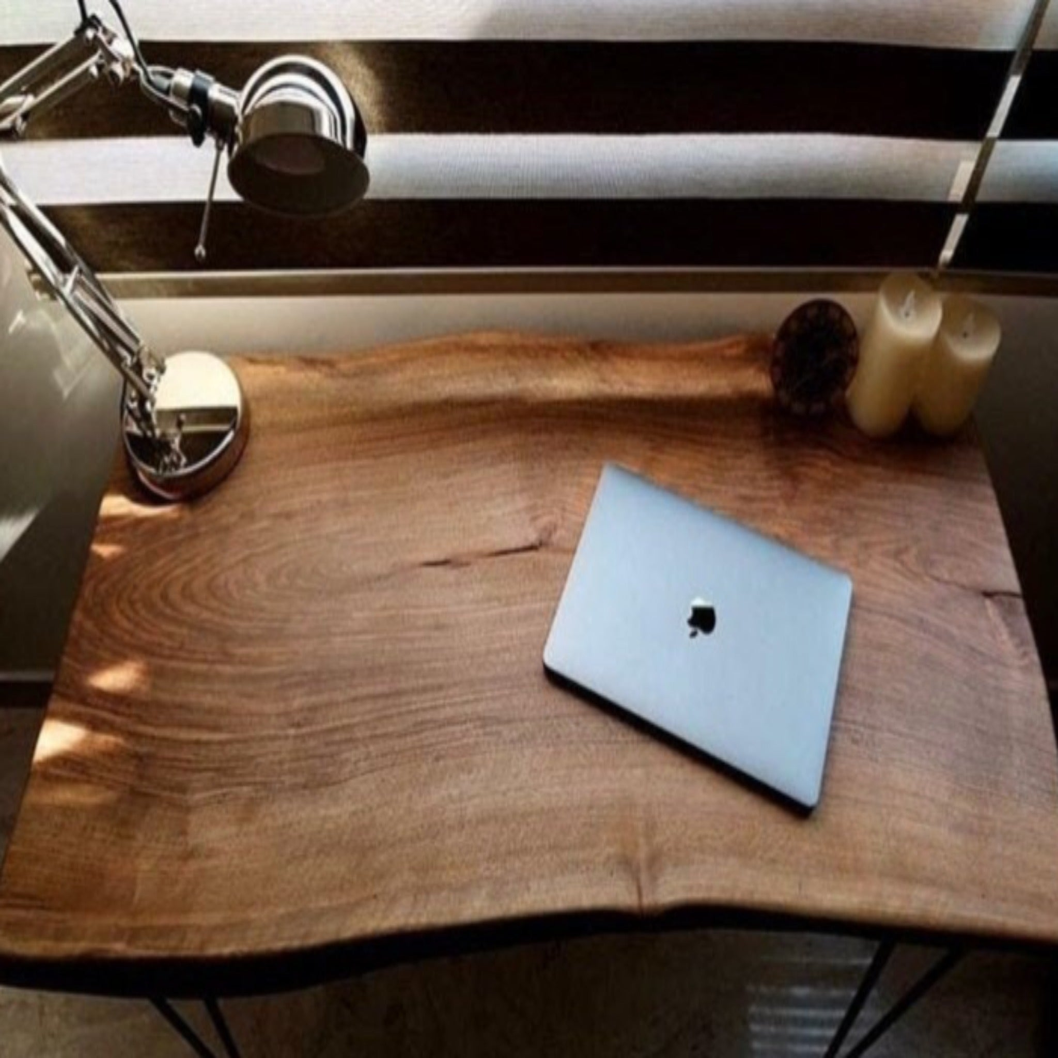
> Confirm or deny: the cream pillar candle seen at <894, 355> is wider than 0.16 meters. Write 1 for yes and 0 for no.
0
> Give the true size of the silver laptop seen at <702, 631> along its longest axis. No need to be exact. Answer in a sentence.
The maximum extent of the silver laptop seen at <702, 631> is roughly 0.3 meters.
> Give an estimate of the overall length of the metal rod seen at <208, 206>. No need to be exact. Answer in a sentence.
From one end to the other, the metal rod seen at <208, 206> is roughly 0.1 meters.
